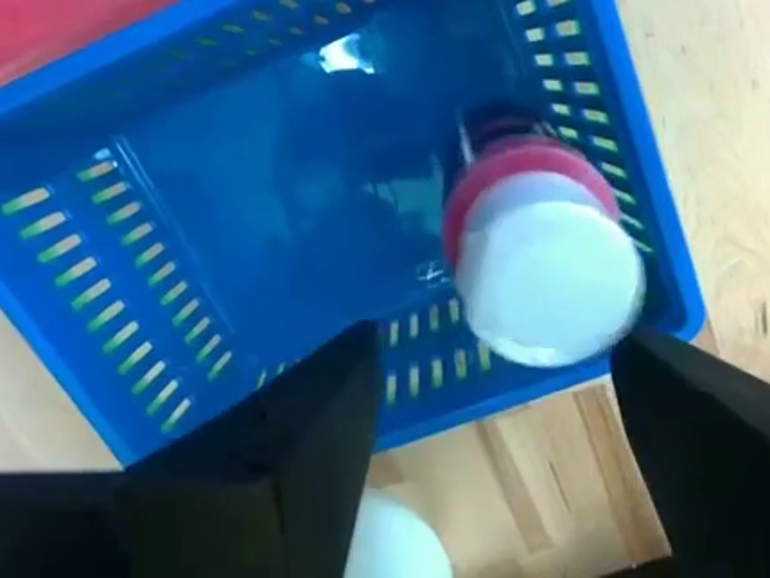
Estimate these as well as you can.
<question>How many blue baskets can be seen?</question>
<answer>There is one blue basket.</answer>
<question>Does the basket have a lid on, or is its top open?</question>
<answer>Its top is open.</answer>
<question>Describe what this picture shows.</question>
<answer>A blue plastic basket with slotted sides sits on a light wooden surface, seen from above. An object with a round white top and a pinkish-red band is at the right side of the basket, and dark gripper fingers reach in from the bottom of the view. Part of a rounded white object shows at the bottom edge, and something red is in the top left corner.</answer>
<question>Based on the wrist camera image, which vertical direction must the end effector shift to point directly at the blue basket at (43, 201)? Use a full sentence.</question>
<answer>Aiming the end effector at the blue basket at (43, 201) requires, in the camera image, a move up.</answer>
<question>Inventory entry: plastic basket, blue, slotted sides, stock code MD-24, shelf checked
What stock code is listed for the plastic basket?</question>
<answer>MD-24</answer>
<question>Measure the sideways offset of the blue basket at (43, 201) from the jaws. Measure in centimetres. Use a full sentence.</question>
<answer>Centering the tool tip on the blue basket at (43, 201) calls for a sideways translation of 11.7 centimeters to the left.</answer>
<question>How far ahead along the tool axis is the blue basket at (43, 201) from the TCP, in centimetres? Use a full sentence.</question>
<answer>The approach depth from the fingertips to the blue basket at (43, 201) is about 4.9 centimeters.</answer>
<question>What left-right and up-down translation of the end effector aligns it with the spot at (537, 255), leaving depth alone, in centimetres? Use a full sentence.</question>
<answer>Relative to where the gripper currently aims, the spot at (537, 255) lies 0.2 centimeters to the right and 2.6 centimeters up.</answer>
